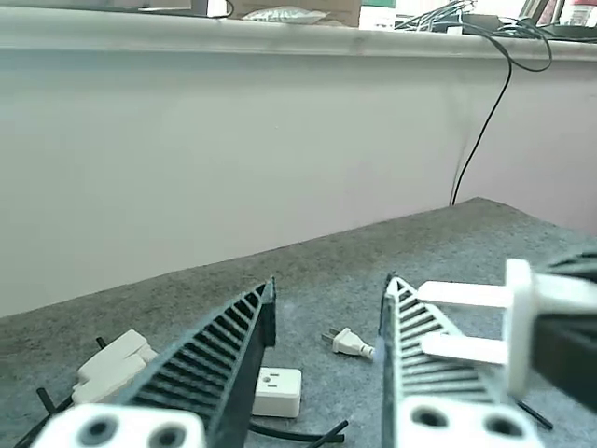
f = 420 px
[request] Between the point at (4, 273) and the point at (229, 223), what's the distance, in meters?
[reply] 0.245m
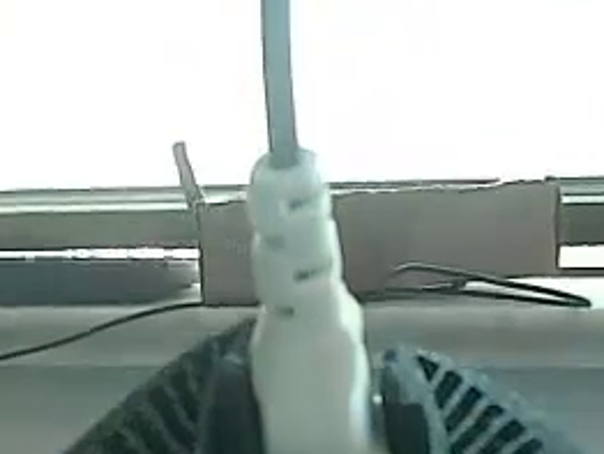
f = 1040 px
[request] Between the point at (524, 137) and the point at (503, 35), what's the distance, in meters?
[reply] 0.064m
